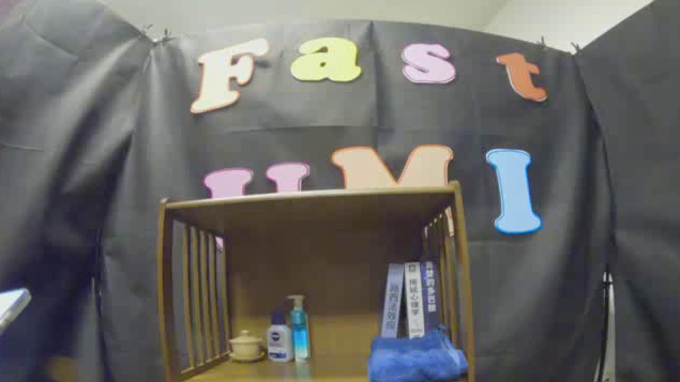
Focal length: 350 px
Please report the distance between the lens and the blue cloth at (418, 360). Give it in inches. 19.9
Estimate the real-world distance between the blue pump bottle at (299, 326) and point (549, 330). Give it in inches. 29.8
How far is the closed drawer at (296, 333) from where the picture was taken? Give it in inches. no closed drawer in this image
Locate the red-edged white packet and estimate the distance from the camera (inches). not in view
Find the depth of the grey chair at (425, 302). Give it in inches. no grey chair in view
